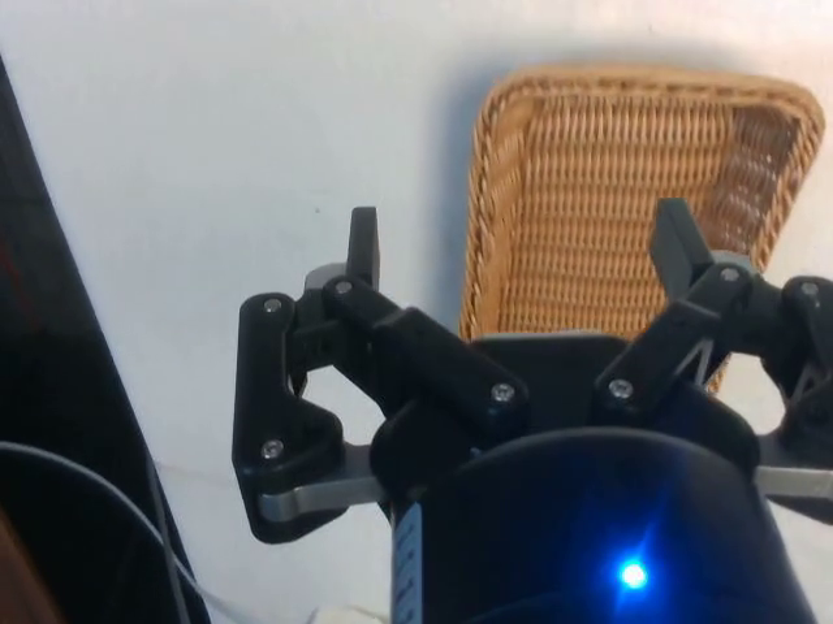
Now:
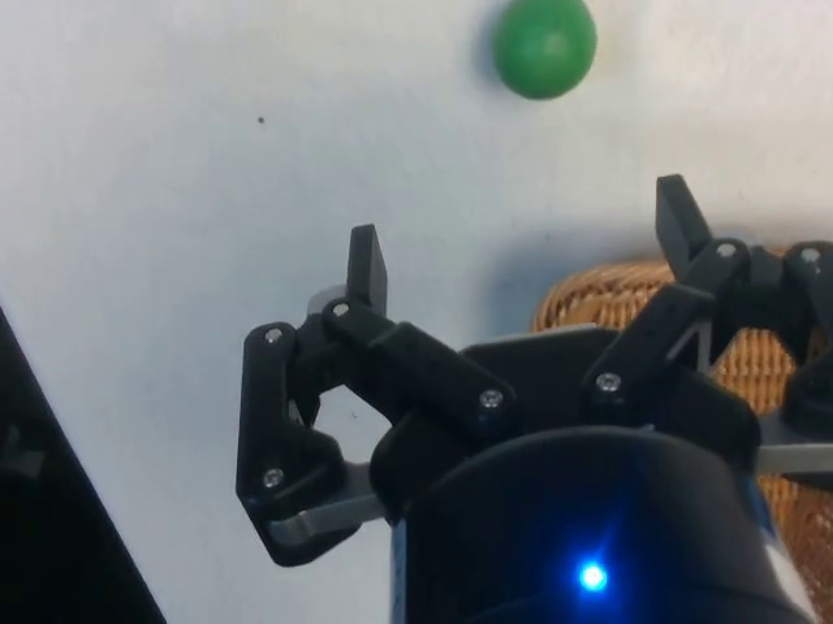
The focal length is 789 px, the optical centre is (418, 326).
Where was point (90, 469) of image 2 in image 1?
[77, 252]
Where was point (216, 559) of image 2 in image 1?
[184, 346]
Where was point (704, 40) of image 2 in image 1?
out of view
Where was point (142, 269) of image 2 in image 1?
[143, 58]
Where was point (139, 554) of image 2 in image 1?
[114, 338]
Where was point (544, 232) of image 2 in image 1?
[492, 52]
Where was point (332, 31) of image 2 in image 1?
out of view
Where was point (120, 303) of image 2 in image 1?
[120, 90]
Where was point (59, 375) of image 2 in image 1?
[57, 156]
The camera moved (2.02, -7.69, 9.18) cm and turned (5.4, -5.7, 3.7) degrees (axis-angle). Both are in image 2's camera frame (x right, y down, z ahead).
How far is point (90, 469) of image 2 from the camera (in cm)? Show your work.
Match in image 1: (77, 252)
Lens distortion: small
Without the rotation = (77, 252) rotated by (-5.4, 5.7, -3.7) degrees = (166, 347)
Parallax in y = 347 − 469 = -122 px
Pixels from centre = 347 − 326 = 21 px
Depth = (focal length × move down − pixels from centre × move ahead) / parallax = (789 × (-7.69) − 21 × 9.18) / (-122) = (-6067.41 − 192.78) / (-122) = -6260.19 / (-122) = 51.3 cm
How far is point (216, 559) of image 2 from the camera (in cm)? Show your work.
Match in image 1: (184, 346)
Lens distortion: small
Without the rotation = (184, 346) rotated by (-5.4, 5.7, -3.7) degrees = (270, 432)
Parallax in y = 432 − 559 = -127 px
Pixels from centre = 432 − 326 = 106 px
Depth = (focal length × move down − pixels from centre × move ahead) / parallax = (789 × (-7.69) − 106 × 9.18) / (-127) = (-6067.41 − 973.08) / (-127) = -7040.49 / (-127) = 55.4 cm
